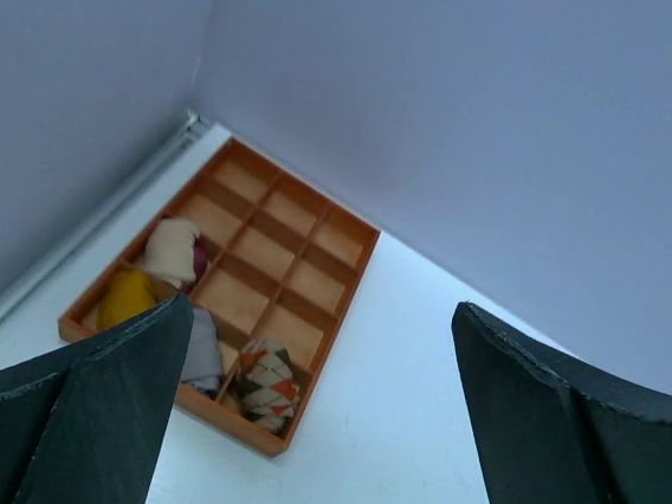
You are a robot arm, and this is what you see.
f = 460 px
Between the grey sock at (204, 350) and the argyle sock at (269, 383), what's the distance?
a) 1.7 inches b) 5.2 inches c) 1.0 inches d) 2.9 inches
d
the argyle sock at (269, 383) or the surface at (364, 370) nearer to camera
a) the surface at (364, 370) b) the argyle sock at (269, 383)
b
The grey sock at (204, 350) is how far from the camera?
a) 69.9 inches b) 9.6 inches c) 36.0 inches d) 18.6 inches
d
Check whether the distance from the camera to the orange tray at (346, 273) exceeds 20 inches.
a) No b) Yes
b
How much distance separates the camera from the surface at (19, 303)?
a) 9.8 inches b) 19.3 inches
b
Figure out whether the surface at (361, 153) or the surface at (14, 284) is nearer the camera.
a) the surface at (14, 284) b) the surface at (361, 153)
a
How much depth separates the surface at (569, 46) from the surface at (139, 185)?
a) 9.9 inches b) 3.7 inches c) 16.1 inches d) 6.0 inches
d
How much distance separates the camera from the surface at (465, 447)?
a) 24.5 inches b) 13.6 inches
a
